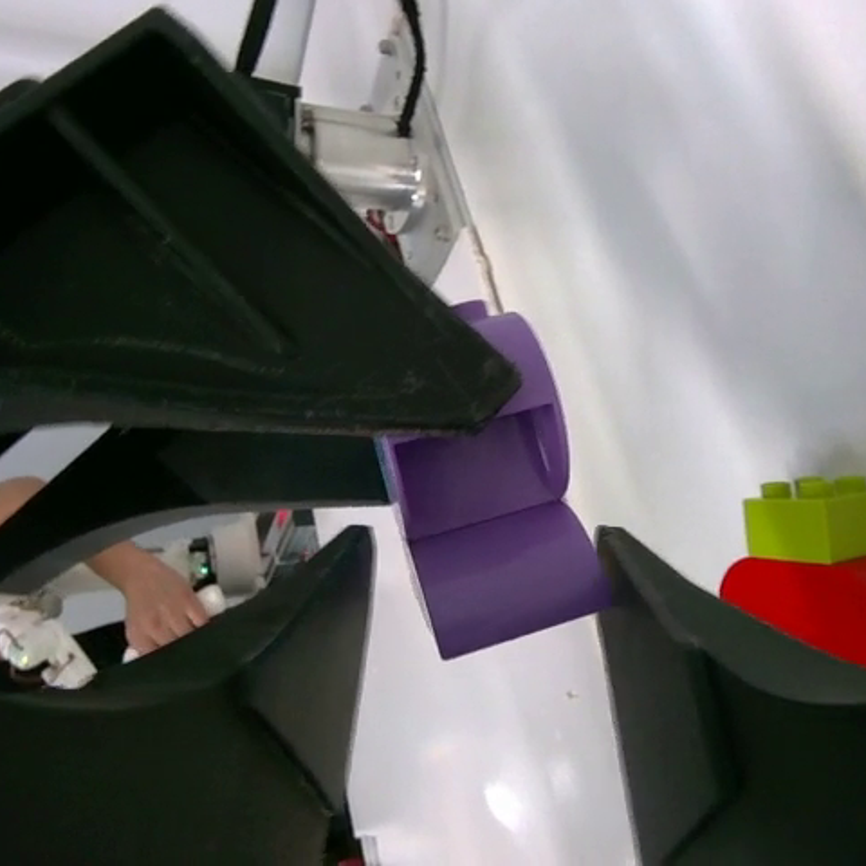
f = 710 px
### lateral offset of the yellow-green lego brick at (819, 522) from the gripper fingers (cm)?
About 10.0 cm to the right.

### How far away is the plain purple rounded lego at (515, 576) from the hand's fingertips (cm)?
The plain purple rounded lego at (515, 576) is 2.4 cm away.

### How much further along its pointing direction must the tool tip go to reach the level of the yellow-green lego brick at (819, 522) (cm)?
3.7 cm along the approach axis.

